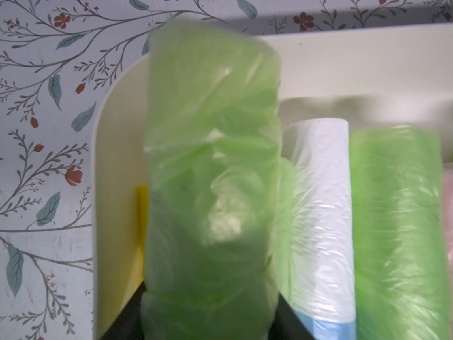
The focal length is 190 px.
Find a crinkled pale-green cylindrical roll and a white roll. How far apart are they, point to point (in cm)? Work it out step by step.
Crinkled pale-green cylindrical roll: pixel (396, 169), depth ~ 11.0 cm
White roll: pixel (315, 139), depth ~ 11.9 cm
Offset in the image plane ~ 4.5 cm
Depth offset = 11.9 - 11.0 = 0.9 cm
Distance = sqrt(offset in the image plane**2 + depth offset**2) = sqrt(4.5**2 + 0.9**2) = 4.6 cm
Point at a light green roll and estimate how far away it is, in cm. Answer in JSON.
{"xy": [289, 206], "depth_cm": 11.8}
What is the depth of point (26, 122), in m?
0.179
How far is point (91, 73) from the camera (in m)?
0.183
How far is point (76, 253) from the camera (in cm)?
16.5
